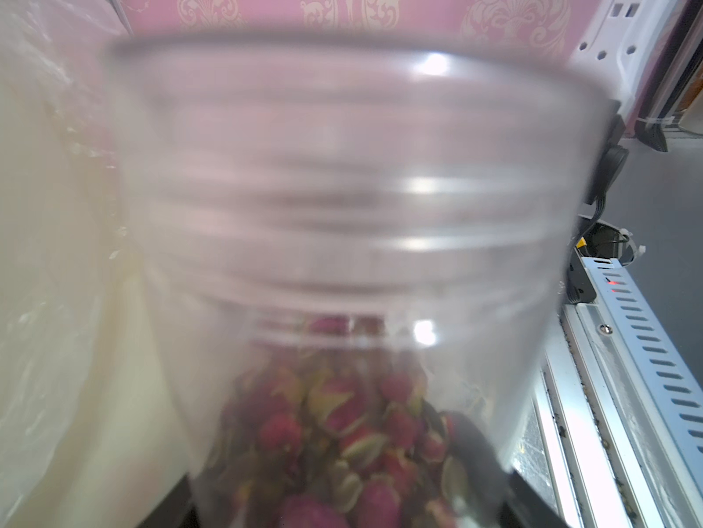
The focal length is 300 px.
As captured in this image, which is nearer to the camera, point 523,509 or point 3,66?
point 523,509

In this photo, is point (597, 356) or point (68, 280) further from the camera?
point (597, 356)

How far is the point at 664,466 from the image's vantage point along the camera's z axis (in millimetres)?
212

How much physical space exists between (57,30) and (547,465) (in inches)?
13.68

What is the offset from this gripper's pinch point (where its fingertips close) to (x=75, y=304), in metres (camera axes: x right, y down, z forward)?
(-0.102, -0.035, 0.014)

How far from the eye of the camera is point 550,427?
0.236m

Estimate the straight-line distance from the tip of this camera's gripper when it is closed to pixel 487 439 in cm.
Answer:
18.6

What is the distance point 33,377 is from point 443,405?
24.4cm

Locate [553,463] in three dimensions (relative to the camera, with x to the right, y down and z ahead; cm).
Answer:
(14.9, 13.7, 21.9)

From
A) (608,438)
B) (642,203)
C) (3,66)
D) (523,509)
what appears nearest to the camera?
(523,509)

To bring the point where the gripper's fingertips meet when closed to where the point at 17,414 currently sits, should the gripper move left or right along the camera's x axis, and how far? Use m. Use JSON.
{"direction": "left", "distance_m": 0.102}

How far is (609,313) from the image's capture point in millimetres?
300

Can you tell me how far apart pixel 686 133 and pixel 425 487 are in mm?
811

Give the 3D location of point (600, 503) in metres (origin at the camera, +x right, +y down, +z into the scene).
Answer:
(0.169, 0.151, 0.202)

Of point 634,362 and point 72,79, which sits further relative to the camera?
point 634,362

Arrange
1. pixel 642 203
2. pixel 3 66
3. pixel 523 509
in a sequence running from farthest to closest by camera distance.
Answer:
pixel 642 203, pixel 3 66, pixel 523 509

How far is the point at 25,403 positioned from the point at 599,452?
327 mm

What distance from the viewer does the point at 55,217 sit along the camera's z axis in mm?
99

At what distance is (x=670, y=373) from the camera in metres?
0.255

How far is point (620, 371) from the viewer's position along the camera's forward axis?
260 mm

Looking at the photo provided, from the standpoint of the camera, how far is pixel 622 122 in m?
0.250

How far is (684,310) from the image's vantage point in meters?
0.295

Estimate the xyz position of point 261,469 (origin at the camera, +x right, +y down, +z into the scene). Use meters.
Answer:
(-0.025, 0.053, 0.083)

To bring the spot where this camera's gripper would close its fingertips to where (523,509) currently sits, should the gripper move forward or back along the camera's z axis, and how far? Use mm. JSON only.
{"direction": "back", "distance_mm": 36}

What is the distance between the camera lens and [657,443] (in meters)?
0.221

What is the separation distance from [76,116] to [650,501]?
37.0cm

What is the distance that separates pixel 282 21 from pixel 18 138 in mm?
615
